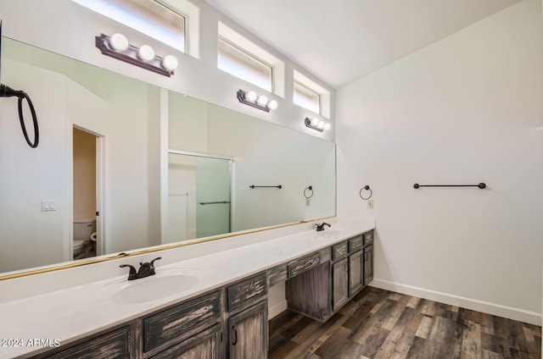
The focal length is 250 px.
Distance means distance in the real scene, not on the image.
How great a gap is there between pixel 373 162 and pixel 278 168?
4.03ft

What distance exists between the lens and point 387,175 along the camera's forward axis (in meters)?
3.02

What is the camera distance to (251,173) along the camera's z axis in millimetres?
2645

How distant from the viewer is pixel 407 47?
2736mm

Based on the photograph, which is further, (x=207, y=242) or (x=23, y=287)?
(x=207, y=242)

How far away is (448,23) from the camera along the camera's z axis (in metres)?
2.43

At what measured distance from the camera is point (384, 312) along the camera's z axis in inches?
97.8

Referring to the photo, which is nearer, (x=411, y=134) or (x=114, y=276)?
(x=114, y=276)

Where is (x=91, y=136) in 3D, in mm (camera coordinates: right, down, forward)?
(-1084, -258, 1479)

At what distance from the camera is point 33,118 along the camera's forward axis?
121cm

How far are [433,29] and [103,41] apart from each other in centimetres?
290

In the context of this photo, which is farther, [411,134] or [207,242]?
[411,134]

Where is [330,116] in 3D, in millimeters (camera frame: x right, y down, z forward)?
(804, -862, 3354)

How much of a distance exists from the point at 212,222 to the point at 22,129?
1359 millimetres

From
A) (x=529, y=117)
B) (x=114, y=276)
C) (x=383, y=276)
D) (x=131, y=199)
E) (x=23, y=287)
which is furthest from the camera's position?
(x=383, y=276)

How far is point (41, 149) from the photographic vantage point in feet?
4.09

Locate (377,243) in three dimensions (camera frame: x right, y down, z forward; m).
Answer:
(1.33, 0.81, 3.09)

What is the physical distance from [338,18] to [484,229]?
2.49 m

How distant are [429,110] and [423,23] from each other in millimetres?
892

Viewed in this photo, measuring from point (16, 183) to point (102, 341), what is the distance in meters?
0.89

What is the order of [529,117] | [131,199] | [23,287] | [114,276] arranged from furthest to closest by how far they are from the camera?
[529,117], [131,199], [114,276], [23,287]

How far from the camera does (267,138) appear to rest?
2.68 metres

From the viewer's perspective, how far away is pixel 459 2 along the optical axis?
2143 millimetres
